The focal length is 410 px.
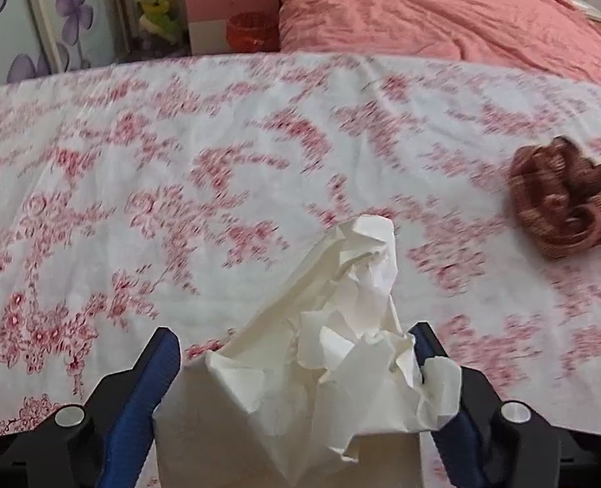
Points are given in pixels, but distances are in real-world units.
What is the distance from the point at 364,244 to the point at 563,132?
11.17 inches

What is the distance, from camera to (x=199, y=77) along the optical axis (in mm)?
319

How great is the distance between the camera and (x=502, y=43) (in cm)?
106.4

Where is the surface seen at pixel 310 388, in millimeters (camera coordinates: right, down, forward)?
(2, 28, 77)

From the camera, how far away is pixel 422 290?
187 millimetres

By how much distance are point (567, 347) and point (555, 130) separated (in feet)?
0.66

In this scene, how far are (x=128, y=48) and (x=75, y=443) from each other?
7.789 feet

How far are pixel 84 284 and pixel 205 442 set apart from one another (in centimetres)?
13.7

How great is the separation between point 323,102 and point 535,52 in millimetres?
1160

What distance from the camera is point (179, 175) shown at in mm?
236

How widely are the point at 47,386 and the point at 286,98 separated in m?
0.25

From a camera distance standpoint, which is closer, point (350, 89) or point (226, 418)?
point (226, 418)

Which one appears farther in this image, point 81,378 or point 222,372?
point 81,378

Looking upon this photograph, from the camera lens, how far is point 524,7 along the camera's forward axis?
1.34 m

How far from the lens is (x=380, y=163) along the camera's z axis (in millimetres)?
245

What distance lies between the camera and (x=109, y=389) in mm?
80

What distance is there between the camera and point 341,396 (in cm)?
7.2

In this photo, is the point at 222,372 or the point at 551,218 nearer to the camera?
the point at 222,372

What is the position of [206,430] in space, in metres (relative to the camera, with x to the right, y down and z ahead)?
(-0.020, 0.040, 0.081)

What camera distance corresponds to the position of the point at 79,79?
12.99 inches

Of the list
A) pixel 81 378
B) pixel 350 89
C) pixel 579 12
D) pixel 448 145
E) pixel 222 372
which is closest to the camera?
pixel 222 372

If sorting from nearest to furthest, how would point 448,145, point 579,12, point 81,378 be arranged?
point 81,378 → point 448,145 → point 579,12

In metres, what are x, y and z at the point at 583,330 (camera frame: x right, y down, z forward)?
(0.143, 0.045, 0.169)
